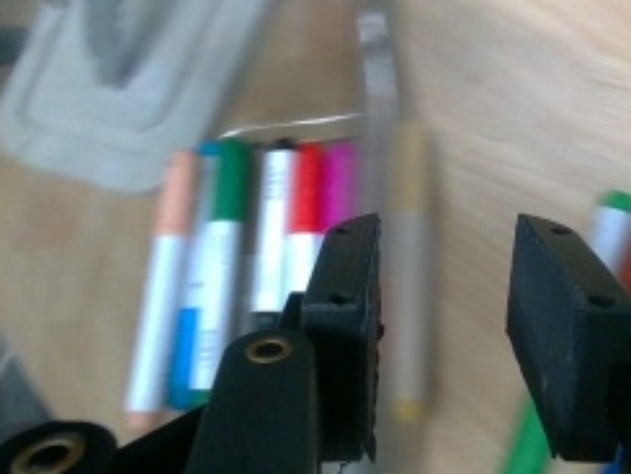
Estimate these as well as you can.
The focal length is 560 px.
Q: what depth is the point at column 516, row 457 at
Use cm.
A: 21 centimeters
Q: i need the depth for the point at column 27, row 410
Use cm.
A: 33 centimeters
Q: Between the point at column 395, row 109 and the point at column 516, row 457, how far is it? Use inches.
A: 6 inches
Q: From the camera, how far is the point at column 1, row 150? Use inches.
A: 16 inches
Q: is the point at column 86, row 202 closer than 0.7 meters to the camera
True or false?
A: true
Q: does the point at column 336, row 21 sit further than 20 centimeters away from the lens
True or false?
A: true
